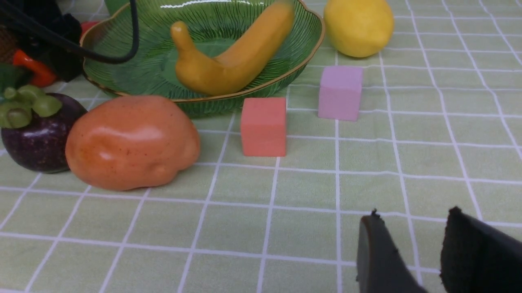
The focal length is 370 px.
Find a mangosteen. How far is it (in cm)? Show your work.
Position in the image: (40, 114)
Edges: (24, 167), (48, 92)
Size in pixels = sqrt((48 - 24)^2 + (167 - 92)^2) = 79 px
Physical size: about 6.2 cm
Depth = focal length * physical size / size in pixels = 370 * 6.2 / 79 = 29.0 cm
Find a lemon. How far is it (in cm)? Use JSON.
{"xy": [359, 22], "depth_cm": 38.2}
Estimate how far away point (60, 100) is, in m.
0.293
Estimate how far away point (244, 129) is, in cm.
28.2
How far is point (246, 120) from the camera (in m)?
0.281
